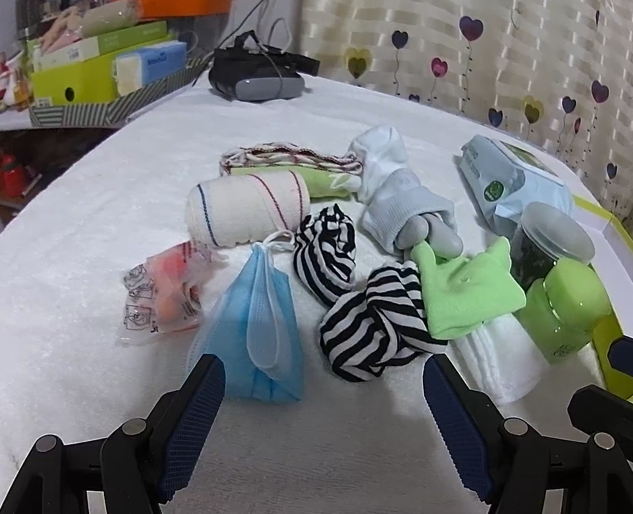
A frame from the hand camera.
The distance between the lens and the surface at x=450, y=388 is 89 millimetres.
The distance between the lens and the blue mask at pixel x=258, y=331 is 147 millimetres.
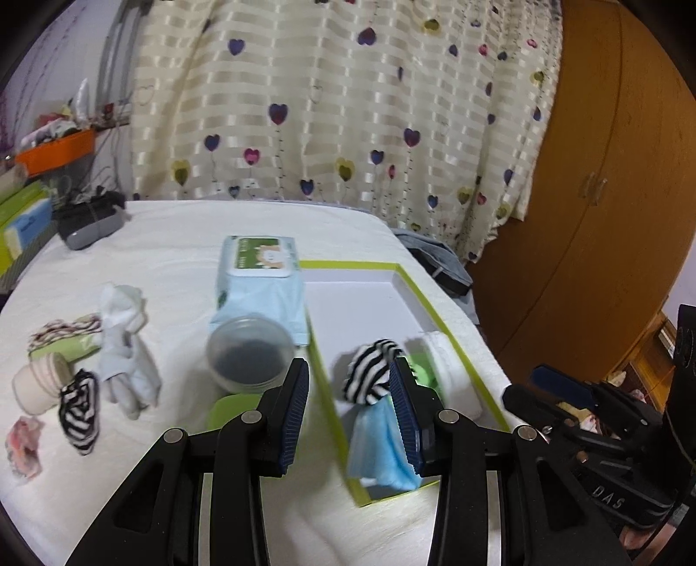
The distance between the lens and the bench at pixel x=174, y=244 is 360 millimetres.
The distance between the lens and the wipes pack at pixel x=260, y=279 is 239 millimetres.
